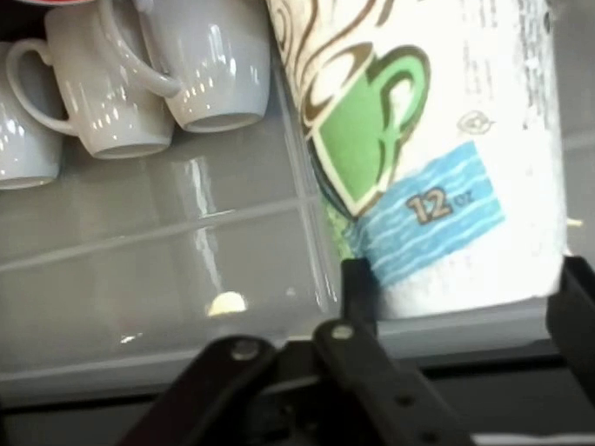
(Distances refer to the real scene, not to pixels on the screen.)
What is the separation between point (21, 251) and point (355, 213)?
528 mm

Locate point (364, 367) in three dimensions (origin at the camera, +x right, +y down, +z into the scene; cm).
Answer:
(1.2, 2.4, 10.8)

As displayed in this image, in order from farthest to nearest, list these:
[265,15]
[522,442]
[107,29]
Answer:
[265,15] → [107,29] → [522,442]

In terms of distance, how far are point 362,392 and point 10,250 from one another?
58.8 centimetres

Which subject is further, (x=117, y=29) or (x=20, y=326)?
(x=20, y=326)

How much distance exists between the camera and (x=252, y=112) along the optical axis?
1.384ft

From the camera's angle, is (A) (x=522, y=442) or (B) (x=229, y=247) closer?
(A) (x=522, y=442)

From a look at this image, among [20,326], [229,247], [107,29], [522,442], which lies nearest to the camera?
[522,442]

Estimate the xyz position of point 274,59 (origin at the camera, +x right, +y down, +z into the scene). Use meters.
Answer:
(-0.016, -0.120, 0.468)

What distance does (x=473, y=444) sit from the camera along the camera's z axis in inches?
3.32

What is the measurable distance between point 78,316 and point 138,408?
5.34 inches

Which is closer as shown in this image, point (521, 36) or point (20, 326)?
point (521, 36)

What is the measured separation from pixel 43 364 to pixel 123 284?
0.132m

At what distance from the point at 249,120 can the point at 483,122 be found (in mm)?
312

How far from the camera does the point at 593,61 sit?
37.4 centimetres

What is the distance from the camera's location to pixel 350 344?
11.9 centimetres

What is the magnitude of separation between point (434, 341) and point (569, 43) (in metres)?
0.217

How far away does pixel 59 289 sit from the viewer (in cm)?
59.7

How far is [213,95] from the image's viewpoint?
0.411 meters

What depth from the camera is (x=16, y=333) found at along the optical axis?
63.0 cm

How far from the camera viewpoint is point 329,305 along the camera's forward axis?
477mm

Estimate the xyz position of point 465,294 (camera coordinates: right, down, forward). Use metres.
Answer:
(0.039, 0.017, 0.145)

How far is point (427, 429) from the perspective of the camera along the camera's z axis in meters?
0.088
